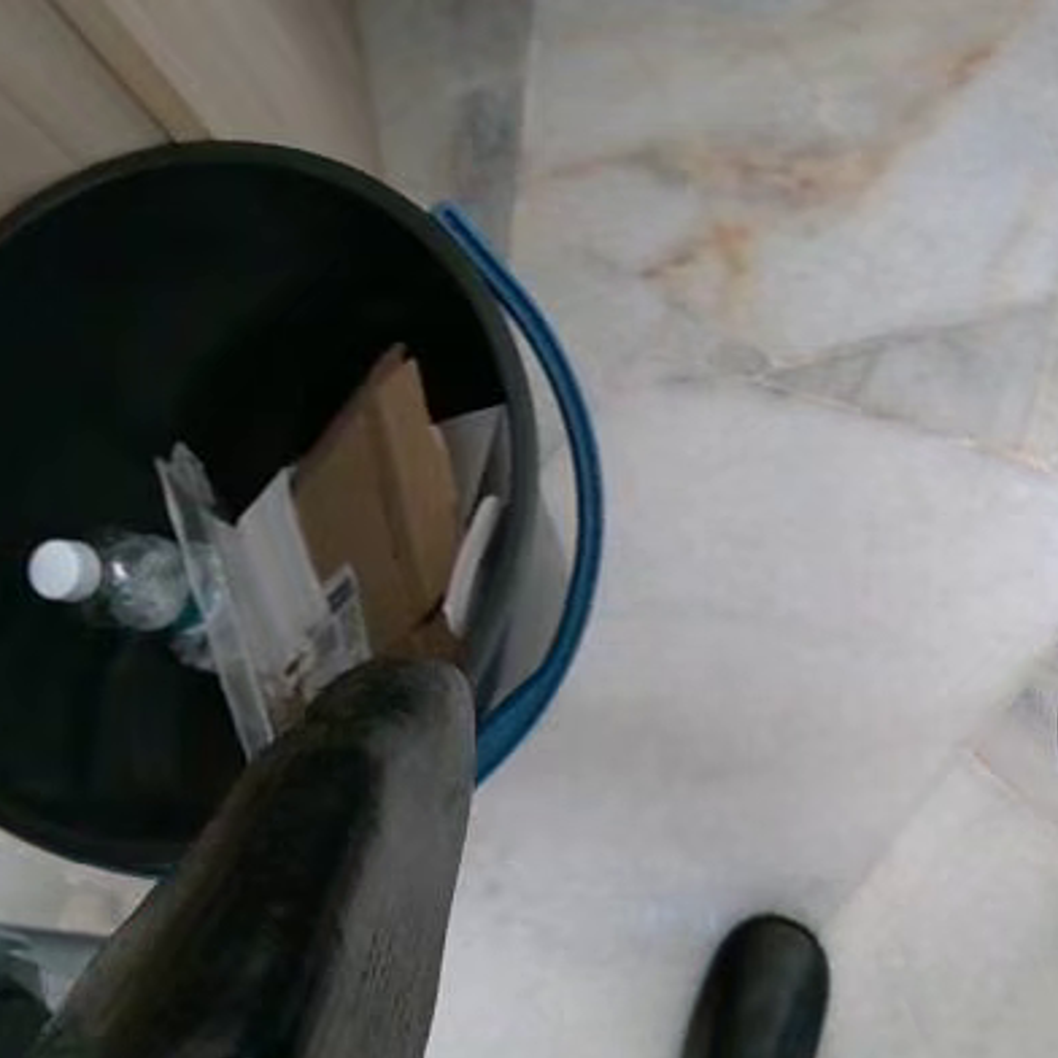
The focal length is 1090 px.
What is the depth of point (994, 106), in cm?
68.2
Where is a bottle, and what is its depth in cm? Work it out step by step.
Location: (125, 578)
Edge pixels: (31, 582), (187, 582)
Size in the image = 187 - 31 = 156 px
Physical size: about 7.8 cm
Distance from the camera = focal length * physical size / size in the image = 1090 * 7.8 / 156 = 54.5 cm
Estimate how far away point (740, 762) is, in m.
0.644
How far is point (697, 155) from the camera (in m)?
0.702
